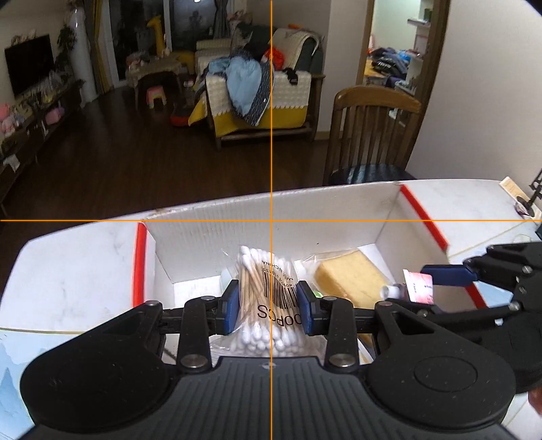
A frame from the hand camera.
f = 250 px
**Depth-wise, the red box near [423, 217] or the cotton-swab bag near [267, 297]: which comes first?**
It looks like the cotton-swab bag is nearer.

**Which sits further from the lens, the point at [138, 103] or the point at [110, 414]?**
The point at [138, 103], it's more distant.

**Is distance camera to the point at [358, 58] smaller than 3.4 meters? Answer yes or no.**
Yes

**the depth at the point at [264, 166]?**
Approximately 1.7 meters.

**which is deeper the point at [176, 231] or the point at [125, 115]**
I'd go with the point at [125, 115].

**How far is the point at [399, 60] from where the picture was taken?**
The depth is 2.4 meters.

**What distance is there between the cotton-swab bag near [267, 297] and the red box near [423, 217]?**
approx 0.2 meters

